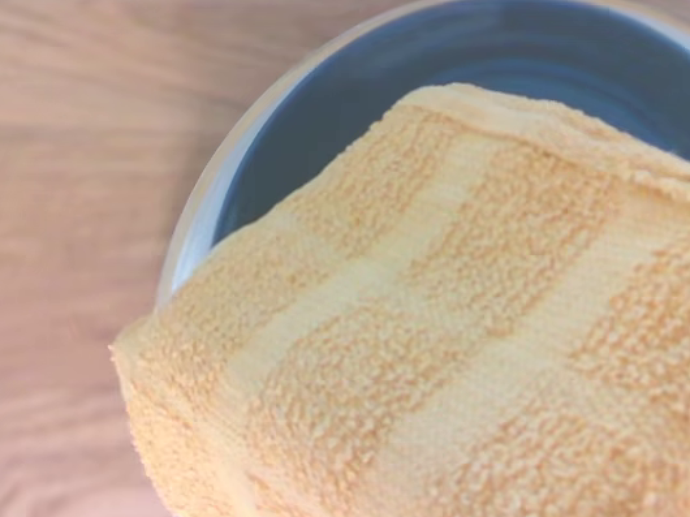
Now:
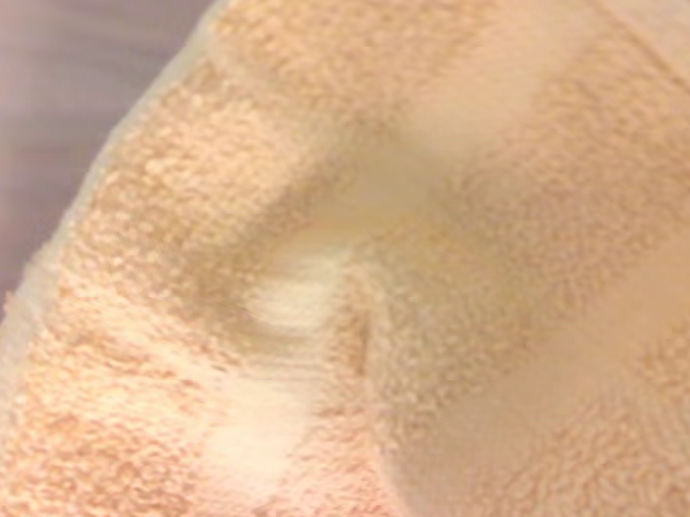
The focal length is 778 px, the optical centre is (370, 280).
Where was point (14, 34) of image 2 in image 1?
[114, 102]
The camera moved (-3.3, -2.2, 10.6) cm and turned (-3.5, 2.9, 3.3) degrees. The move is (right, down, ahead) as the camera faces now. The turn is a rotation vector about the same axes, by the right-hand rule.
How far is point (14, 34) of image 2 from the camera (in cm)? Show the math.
Match in image 1: (114, 102)
Lens distortion: small
Corrected for the turn = (114, 102) rotated by (3.5, -2.9, -3.3) degrees = (54, 64)
Parallax in x = 54 - 14 = 40 px
Pixels from centre = 54 - 370 = -316 px
Depth = (focal length × move right - pixels from centre × move ahead) / parallax = (778 × (-3.3) - (-316) × 10.6) / 40 = (-2567.4 - (-3349.6)) / 40 = 782.2 / 40 = 19.6 cm
